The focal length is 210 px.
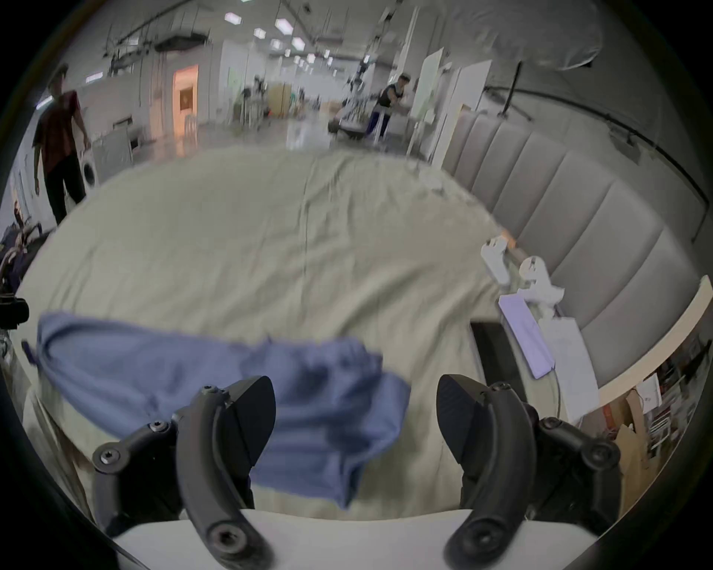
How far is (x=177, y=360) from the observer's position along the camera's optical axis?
0.176 m

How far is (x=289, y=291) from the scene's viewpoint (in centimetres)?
27.9

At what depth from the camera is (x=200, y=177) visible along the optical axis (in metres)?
0.500

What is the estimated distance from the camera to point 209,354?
193mm

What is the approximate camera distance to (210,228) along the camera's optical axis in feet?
1.105

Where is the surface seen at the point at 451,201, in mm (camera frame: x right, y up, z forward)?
(308, 273, 611)

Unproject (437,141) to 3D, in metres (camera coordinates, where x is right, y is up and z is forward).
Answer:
(1.276, 2.286, 2.690)

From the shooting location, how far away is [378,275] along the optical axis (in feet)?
1.072

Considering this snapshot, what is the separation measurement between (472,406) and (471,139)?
98.7cm

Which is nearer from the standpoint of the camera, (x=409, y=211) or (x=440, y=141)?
(x=409, y=211)

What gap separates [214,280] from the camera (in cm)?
26.4

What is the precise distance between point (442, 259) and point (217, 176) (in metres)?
0.683

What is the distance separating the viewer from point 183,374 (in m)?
0.170

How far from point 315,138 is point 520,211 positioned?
12.867ft

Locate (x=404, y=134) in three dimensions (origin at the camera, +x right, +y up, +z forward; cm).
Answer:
(115.6, 366.0, 418.8)

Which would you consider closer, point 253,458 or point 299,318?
point 253,458

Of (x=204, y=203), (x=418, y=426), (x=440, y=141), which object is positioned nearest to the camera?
(x=418, y=426)

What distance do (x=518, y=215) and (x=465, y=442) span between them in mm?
680

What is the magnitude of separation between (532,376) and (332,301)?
0.333m

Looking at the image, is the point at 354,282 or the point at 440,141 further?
the point at 440,141

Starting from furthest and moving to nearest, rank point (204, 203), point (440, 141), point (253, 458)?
point (440, 141) > point (204, 203) > point (253, 458)

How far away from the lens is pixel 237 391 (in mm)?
75

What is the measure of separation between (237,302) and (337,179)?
47.5 cm
